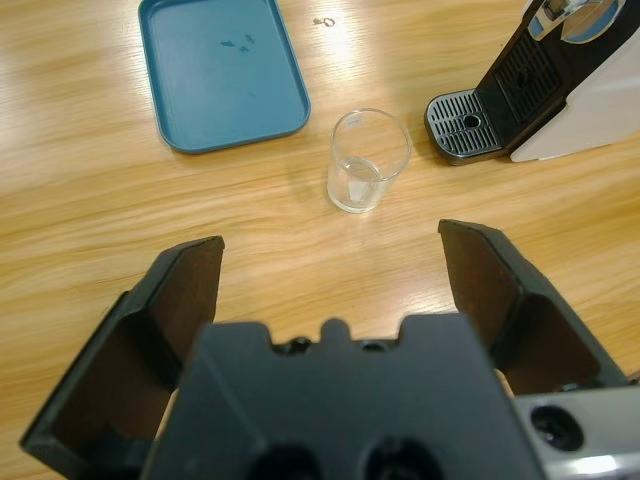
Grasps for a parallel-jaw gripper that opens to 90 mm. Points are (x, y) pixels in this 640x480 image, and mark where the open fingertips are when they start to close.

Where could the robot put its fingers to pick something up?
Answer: [[328, 135], [401, 188]]

